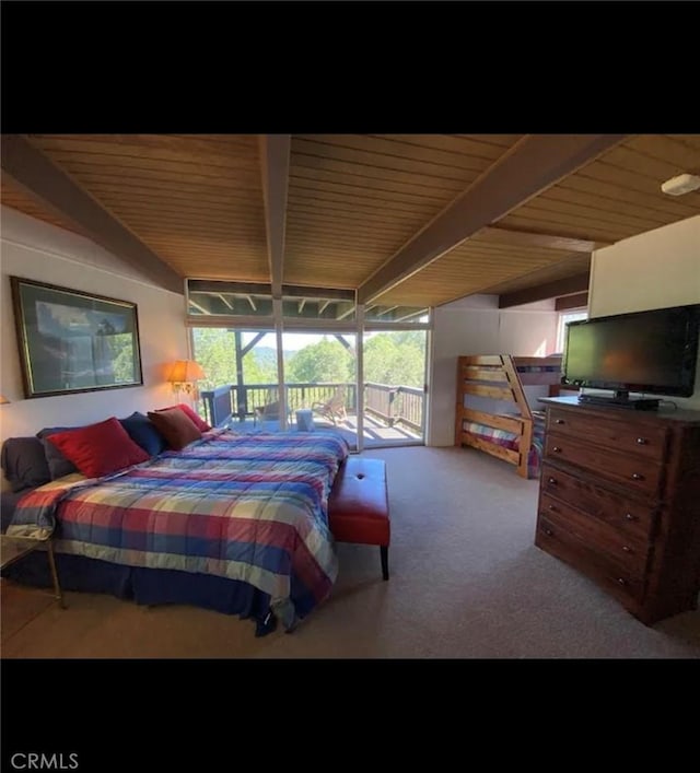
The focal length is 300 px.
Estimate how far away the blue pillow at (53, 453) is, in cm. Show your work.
Edges: (50, 427), (66, 476)
Physical size ≈ 33.2 cm
Size in the image = √((66 - 50)² + (476 - 427)²) = 52 px
Distance = focal length × physical size / size in the image = 300 × 33.2 / 52 = 191.5 cm
